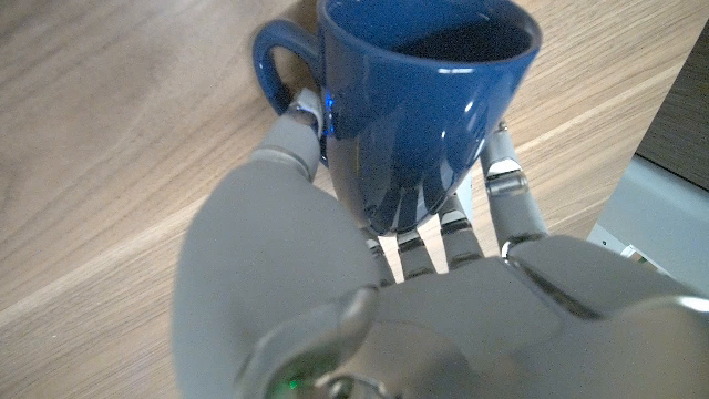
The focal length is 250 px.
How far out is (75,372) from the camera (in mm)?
260

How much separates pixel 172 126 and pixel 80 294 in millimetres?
167

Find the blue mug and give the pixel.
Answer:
(427, 105)

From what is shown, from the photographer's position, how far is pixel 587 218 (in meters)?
0.380

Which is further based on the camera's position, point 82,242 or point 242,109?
point 82,242

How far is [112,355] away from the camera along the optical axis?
0.852 feet

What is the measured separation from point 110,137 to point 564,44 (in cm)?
30.5

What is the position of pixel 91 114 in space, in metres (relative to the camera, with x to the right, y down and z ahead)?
(-0.139, -0.047, 0.129)

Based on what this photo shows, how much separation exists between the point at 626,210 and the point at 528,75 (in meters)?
1.715

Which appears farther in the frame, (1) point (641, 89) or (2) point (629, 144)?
(2) point (629, 144)

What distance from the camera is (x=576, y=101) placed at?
22.0 cm

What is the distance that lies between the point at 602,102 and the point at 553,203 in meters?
0.127

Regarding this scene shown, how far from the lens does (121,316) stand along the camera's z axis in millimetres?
227

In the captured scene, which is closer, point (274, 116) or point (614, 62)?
point (274, 116)

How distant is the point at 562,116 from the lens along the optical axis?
0.745ft

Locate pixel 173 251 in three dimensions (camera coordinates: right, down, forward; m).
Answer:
(-0.147, 0.029, 0.198)

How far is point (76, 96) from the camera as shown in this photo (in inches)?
4.86

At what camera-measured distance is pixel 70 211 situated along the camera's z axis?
0.513 feet
